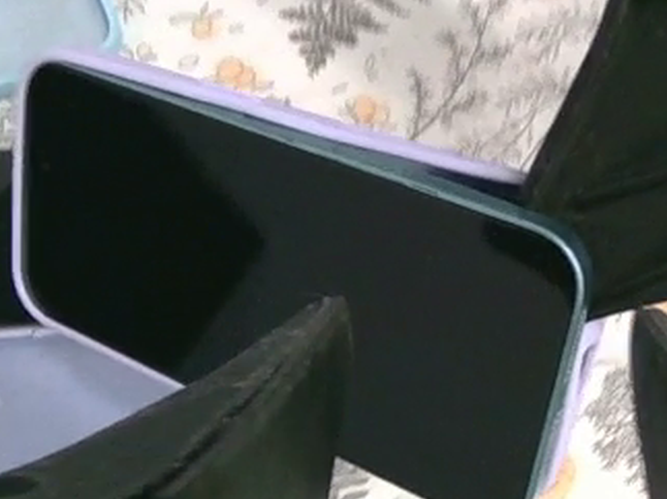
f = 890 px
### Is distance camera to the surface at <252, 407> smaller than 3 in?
No

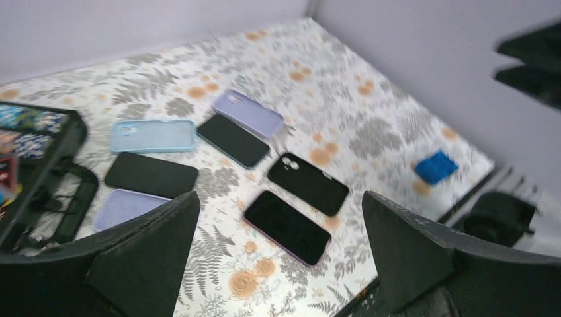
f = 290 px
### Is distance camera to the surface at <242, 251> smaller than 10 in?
No

